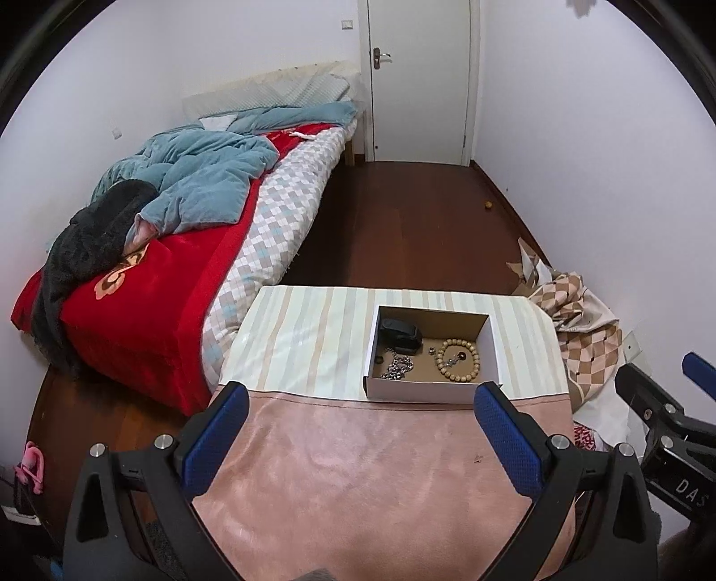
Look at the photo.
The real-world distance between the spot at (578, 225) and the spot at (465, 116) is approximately 1.54 m.
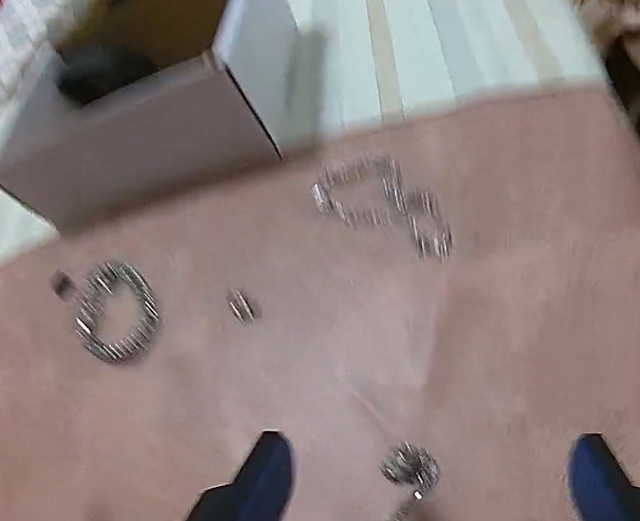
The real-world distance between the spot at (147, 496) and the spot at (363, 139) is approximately 0.20 m.
